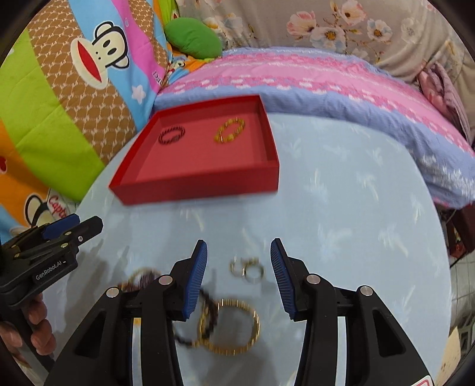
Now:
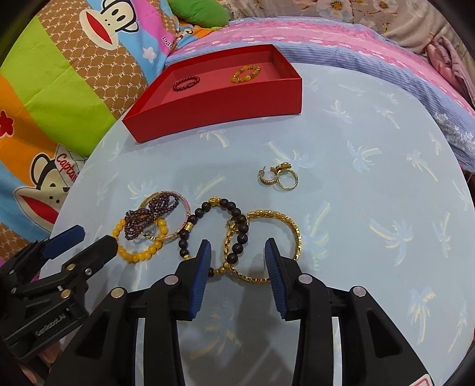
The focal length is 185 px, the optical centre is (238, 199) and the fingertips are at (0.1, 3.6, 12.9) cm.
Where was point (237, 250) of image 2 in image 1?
[210, 330]
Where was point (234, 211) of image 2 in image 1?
[207, 299]
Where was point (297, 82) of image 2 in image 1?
[274, 169]
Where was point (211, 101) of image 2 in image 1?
[189, 183]
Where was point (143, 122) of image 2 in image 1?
[128, 190]
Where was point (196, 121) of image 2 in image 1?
[177, 196]
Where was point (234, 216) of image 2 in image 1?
[207, 303]
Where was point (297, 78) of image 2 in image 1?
[274, 164]
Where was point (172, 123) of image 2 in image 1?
[154, 195]
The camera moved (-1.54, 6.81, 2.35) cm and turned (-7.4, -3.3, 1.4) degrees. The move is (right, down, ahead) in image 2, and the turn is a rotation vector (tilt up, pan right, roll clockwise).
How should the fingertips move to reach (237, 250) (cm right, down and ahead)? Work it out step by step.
Same point in image 1: (210, 330)
Lens distortion: too large to triangulate
Depth: about 13.3 cm
Right of the camera: about 0.0 cm
Down from the camera: about 3.8 cm
From the fingertips = (right, down, depth) - fingertips = (0.0, 3.8, 13.3) - (0.1, 3.6, 12.9) = (-0.1, 0.2, 0.4) cm
Would closing now pinch that exact spot? yes
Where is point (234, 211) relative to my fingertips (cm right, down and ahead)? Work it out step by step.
Same point in image 1: (207, 299)
Lens distortion: too large to triangulate
Depth: about 14.6 cm
Right of the camera = (x - centre x) * depth / focal length = (234 - 238) * 14.6 / 185 = -0.3 cm
Down from the camera = (y - centre y) * depth / focal length = (211 - 199) * 14.6 / 185 = 0.9 cm
From the fingertips = (right, down, depth) - fingertips = (-0.3, 0.9, 14.6) - (0.1, 3.6, 12.9) = (-0.4, -2.7, 1.7) cm
Would closing now pinch that exact spot? no
